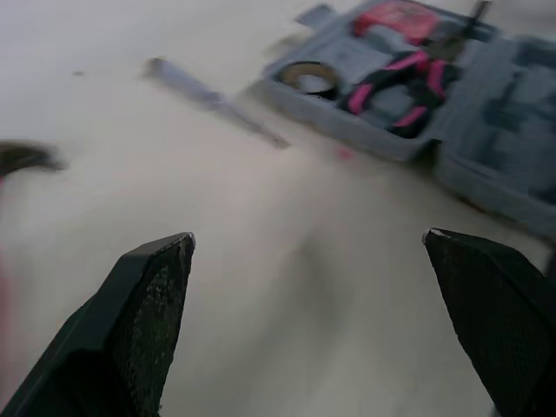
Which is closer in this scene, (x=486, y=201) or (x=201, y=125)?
(x=486, y=201)

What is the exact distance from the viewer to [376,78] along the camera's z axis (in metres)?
0.242

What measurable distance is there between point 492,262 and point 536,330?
0.052ft

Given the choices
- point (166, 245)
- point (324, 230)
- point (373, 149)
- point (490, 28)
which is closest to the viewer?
point (166, 245)

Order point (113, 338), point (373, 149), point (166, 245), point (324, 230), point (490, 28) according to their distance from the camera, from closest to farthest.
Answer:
point (113, 338)
point (166, 245)
point (324, 230)
point (373, 149)
point (490, 28)

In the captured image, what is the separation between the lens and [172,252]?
85mm

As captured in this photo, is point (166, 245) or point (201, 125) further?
point (201, 125)

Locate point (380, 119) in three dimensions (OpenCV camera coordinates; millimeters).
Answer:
(66, -56, 224)

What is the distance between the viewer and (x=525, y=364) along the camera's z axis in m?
0.062

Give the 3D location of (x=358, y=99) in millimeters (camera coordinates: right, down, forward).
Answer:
(52, -70, 227)

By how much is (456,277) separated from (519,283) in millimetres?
21

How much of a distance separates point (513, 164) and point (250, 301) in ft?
0.569

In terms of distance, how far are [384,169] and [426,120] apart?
0.146 ft

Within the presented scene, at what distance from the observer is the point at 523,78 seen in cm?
26.2

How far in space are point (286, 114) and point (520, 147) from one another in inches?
5.92

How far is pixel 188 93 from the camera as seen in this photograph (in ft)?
0.815

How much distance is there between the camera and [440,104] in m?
0.225

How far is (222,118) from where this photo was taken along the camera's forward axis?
23.3cm

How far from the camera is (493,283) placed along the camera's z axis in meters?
0.071

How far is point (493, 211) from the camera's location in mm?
186

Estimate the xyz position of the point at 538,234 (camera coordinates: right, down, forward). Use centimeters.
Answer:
(13.5, 1.5, 17.8)

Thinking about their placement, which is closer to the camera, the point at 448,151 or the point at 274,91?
the point at 448,151
